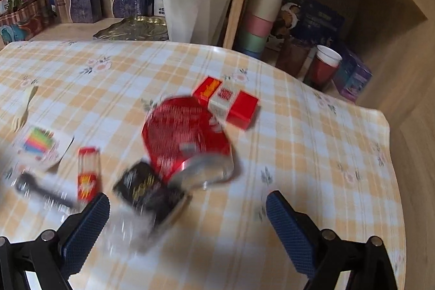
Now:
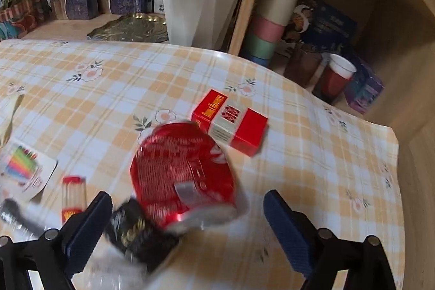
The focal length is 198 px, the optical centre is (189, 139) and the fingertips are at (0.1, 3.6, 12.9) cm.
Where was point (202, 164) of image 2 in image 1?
[202, 131]
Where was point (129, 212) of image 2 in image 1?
[140, 170]
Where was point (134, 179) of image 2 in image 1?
[145, 140]
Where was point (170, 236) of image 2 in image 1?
[176, 189]
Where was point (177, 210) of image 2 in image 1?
[181, 159]
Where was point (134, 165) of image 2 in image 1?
[144, 130]
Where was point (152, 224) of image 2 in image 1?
[159, 178]
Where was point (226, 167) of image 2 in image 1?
[223, 136]
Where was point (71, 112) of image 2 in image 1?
[85, 98]
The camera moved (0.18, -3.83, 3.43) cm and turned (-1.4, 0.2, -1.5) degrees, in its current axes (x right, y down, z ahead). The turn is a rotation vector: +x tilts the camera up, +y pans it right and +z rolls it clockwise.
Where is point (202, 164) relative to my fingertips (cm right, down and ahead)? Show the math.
In image 1: (202, 131)
Lens distortion: small
With the camera's turn undone = (202, 131) rotated by (1.4, -0.2, 1.5) degrees = (202, 126)
Shift in y = 126 - 164 = -38 px
Pixels from centre = 126 - 139 = -13 px
Depth = (focal length × move down - pixels from centre × move ahead) / shift = (198 × (-3.83) - (-13) × 3.43) / (-38) = (-758.34 - (-44.59)) / (-38) = -713.75 / (-38) = 18.8 cm
Right of the camera = (x - centre x) × depth / focal length = (202 - 189) × 18.8 / 198 = 1.2 cm
Down from the camera = (y - centre y) × depth / focal length = (164 - 139) × 18.8 / 198 = 2.4 cm
Offset = (right, down, depth) - fingertips = (1.2, 2.4, 18.8) - (0.1, 3.6, 12.9) = (1.1, -1.2, 5.9) cm
Between the fingers? no
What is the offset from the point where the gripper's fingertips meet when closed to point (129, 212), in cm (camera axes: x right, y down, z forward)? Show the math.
In image 1: (140, 170)
Lens distortion: too large to triangulate
Estimated depth ≈ 16.0 cm
Right of the camera ≈ -5.2 cm
Down from the camera ≈ 6.4 cm
Offset = (right, down, depth) - fingertips = (-5.2, 6.4, 16.0) - (0.1, 3.6, 12.9) = (-5.3, 2.8, 3.1) cm
Between the fingers? no
